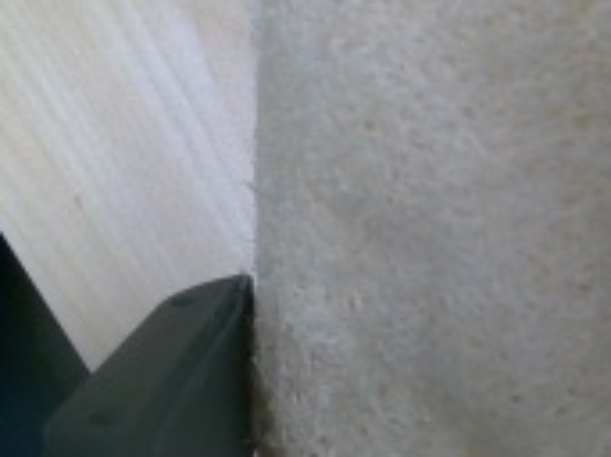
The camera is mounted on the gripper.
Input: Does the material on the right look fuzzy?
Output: Yes, it looks fuzzy.
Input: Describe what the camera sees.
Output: A fuzzy, pale grey-beige surface fills the right side of the view, very close to the camera. To its left is a light surface with wood-like streaks, and a dark angular piece, probably a gripper finger, reaches in from the bottom left. The picture is rather blurry.
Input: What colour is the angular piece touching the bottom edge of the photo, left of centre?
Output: It is a dark greenish grey, close to black.
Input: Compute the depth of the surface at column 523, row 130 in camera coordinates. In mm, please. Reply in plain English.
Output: The camera is separated from the surface at column 523, row 130 by 65mm.
